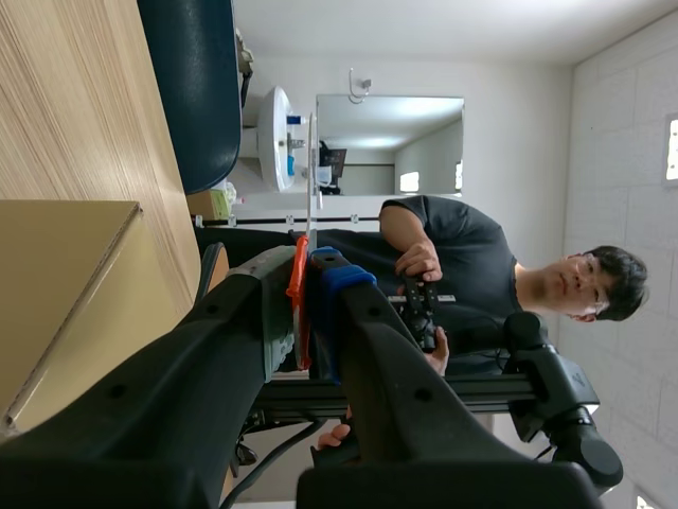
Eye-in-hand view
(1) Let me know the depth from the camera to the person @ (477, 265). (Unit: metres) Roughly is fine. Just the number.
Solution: 1.1
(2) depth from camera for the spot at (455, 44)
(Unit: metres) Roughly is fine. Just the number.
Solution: 2.4
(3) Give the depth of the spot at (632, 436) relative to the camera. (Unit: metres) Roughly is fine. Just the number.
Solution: 2.2
